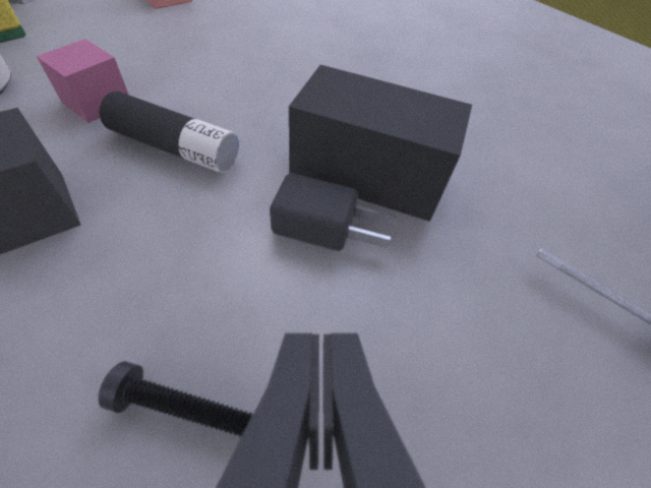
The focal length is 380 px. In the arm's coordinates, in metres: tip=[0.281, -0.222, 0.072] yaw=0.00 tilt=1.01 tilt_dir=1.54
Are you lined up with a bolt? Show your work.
Bolt: at (166, 401)
Spot straight below the gripper: (314, 391)
Offset right in the picture ≈ -0.047 m
Offset up in the picture ≈ -0.007 m
Picture right, in the arm's axes = (cos(yaw), sin(yaw)) = (cos(0.00), sin(0.00)) = (1.000, 0.000)
Picture up, in the arm's axes = (-sin(yaw), cos(yaw)) = (0.000, 1.000)
Move = offset right × picture right + offset up × picture up = -0.047 × (1.000, 0.000) + (-0.007) × (0.000, 1.000) = (-0.047, -0.007) m
Target = tip + move = (0.281, -0.222) + (-0.047, -0.007) = (0.234, -0.229) m
Length of the move = √((-0.047)² + (-0.007)²) = 0.048 m
Lined up (within 0.02 m)? 0.048 ≥ 0.02, so no
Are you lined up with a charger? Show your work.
Charger: at (322, 214)
Spot straight below the gripper: (314, 391)
Offset right in the picture ≈ 0.001 m
Offset up in the picture ≈ 0.066 m
Picture right, in the arm's axes = (cos(yaw), sin(yaw)) = (cos(0.00), sin(0.00)) = (1.000, 0.000)
Picture up, in the arm's axes = (-sin(yaw), cos(yaw)) = (0.000, 1.000)
Move = offset right × picture right + offset up × picture up = 0.001 × (1.000, 0.000) + 0.066 × (0.000, 1.000) = (0.001, 0.066) m
Target = tip + move = (0.281, -0.222) + (0.001, 0.066) = (0.282, -0.156) m
Length of the move = √(0.001² + 0.066²) = 0.066 m
Lined up (within 0.02 m)? 0.066 ≥ 0.02, so no
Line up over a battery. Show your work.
Battery: at (170, 131)
Spot straight below the gripper: (314, 391)
Offset right in the picture ≈ -0.073 m
Offset up in the picture ≈ 0.116 m
Picture right, in the arm's axes = (cos(yaw), sin(yaw)) = (cos(0.00), sin(0.00)) = (1.000, 0.000)
Picture up, in the arm's axes = (-sin(yaw), cos(yaw)) = (0.000, 1.000)
Move = offset right × picture right + offset up × picture up = -0.073 × (1.000, 0.000) + 0.116 × (0.000, 1.000) = (-0.073, 0.116) m
Target = tip + move = (0.281, -0.222) + (-0.073, 0.116) = (0.208, -0.106) m
Length of the move = √((-0.073)² + 0.116²) = 0.137 m
Lined up to begin with (within 0.02 m)? 0.137 ≥ 0.02, so no
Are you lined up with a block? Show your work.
Block: at (376, 139)
Spot straight below the gripper: (314, 391)
Offset right in the picture ≈ 0.023 m
Offset up in the picture ≈ 0.093 m
Picture right, in the arm's axes = (cos(yaw), sin(yaw)) = (cos(0.00), sin(0.00)) = (1.000, 0.000)
Picture up, in the arm's axes = (-sin(yaw), cos(yaw)) = (0.000, 1.000)
Move = offset right × picture right + offset up × picture up = 0.023 × (1.000, 0.000) + 0.093 × (0.000, 1.000) = (0.023, 0.093) m
Target = tip + move = (0.281, -0.222) + (0.023, 0.093) = (0.304, -0.129) m
Length of the move = √(0.023² + 0.093²) = 0.096 m
Lined up (within 0.02 m)? 0.096 ≥ 0.02, so no
